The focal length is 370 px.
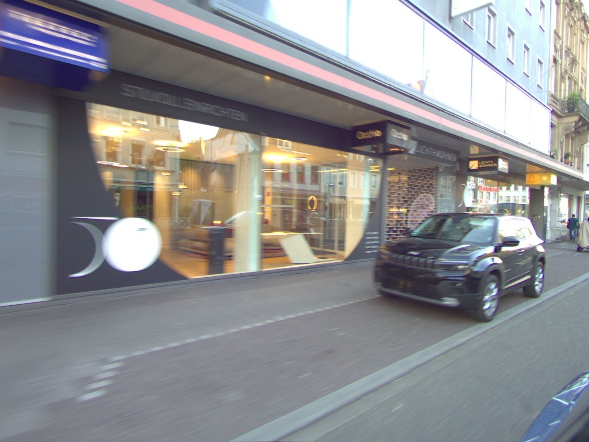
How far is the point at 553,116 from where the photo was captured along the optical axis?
64.8ft

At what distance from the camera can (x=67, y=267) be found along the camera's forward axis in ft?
16.8

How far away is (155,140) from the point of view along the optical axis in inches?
349

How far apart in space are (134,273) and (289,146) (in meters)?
5.27

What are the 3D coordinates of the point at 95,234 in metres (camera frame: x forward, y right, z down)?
(5.34, -3.00, 0.19)

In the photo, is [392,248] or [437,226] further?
[437,226]

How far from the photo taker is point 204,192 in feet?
41.1

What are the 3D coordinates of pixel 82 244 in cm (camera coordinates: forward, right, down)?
(520, -313, 34)

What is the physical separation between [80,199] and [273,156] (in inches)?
272

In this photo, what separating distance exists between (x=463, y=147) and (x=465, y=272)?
819cm

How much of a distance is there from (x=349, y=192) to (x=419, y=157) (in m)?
2.68

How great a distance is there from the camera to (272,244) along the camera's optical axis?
41.0 feet

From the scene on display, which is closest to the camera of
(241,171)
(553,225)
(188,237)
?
(241,171)

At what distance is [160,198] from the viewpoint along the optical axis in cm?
1216

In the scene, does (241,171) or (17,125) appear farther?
(241,171)

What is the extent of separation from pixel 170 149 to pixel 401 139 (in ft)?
18.9

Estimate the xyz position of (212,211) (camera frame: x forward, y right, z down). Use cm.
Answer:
(1271, -289, -33)

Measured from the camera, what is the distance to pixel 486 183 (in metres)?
17.4

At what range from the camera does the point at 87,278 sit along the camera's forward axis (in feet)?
17.3

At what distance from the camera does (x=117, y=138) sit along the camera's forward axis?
8.54 metres

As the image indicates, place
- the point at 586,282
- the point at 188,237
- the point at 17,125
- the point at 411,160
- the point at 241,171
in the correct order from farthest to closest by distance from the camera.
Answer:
the point at 411,160 → the point at 188,237 → the point at 586,282 → the point at 241,171 → the point at 17,125

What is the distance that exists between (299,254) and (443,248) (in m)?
4.75

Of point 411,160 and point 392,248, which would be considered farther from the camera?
point 411,160
